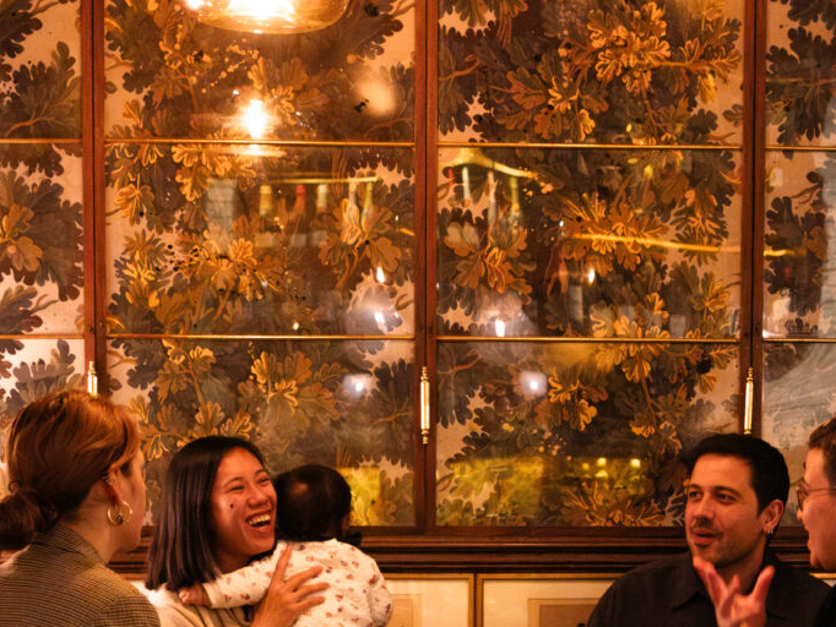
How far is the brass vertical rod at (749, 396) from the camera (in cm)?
447.7
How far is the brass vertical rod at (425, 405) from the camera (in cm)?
441.0
